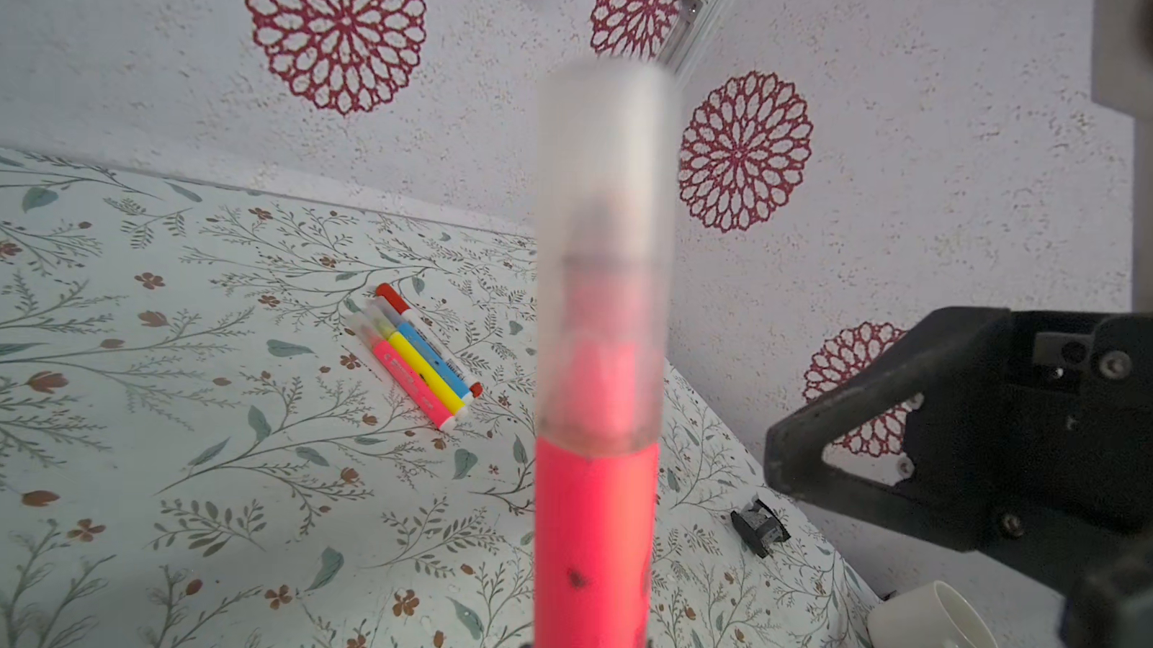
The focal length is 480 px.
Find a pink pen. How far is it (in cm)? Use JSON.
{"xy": [608, 113], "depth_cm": 4.6}
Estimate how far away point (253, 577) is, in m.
0.266
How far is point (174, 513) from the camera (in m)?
0.266
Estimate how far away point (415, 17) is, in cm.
52.1
